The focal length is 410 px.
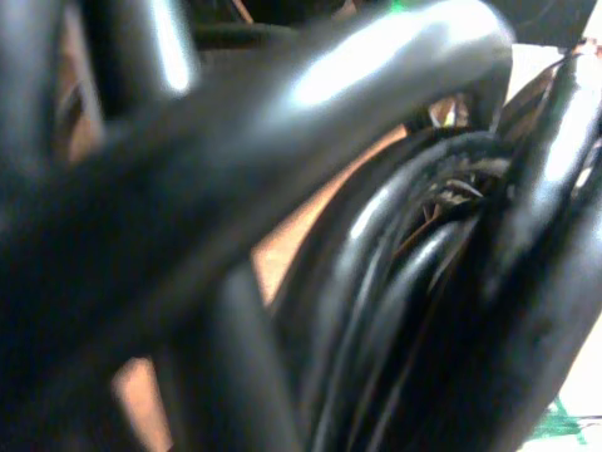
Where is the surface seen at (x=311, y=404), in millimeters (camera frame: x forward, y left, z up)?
(64, -2, -28)

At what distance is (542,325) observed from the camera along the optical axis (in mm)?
66

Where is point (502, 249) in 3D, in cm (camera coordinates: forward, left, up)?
(7.4, -3.6, -0.4)

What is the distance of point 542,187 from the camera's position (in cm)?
7.5

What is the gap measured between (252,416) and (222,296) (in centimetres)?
1.6

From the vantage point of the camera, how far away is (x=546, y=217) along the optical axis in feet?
0.245

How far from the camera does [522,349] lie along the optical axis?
0.066 meters

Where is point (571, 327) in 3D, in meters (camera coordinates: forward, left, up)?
(0.065, -0.043, -0.016)

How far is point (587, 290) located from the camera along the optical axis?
0.067m

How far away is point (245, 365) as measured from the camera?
55 millimetres

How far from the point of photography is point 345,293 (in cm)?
7.0

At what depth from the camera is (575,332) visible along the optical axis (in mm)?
65

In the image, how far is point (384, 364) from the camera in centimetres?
7.7
